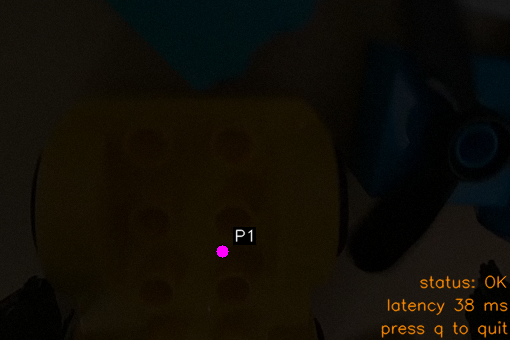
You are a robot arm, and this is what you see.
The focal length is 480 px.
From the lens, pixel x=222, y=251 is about 8.9 centimeters away.
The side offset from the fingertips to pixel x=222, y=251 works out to 0.7 centimeters left.
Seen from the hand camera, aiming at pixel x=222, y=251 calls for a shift up.
